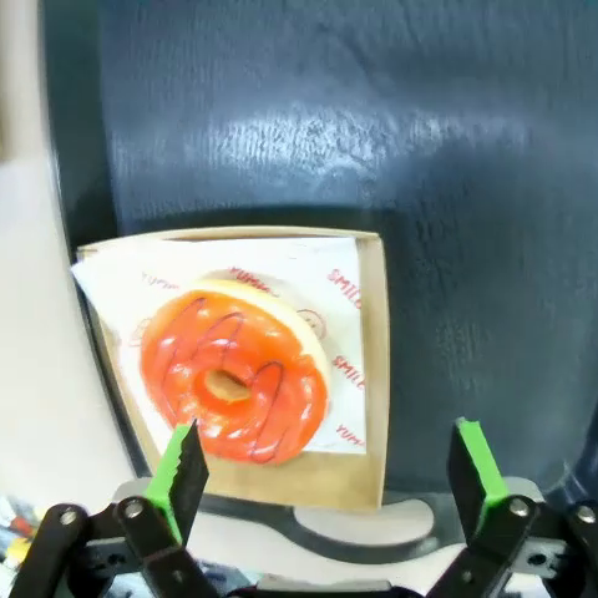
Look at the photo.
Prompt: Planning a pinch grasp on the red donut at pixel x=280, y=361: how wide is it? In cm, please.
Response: Approximately 8.8 cm.

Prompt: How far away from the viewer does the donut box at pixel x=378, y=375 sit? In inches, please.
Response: Approximately 7.3 in.

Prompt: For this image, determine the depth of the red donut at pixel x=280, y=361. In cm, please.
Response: Approximately 18.6 cm.

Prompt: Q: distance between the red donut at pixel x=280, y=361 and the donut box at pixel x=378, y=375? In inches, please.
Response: Approximately 1.6 in.

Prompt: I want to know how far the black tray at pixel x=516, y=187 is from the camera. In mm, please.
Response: Approximately 172 mm.

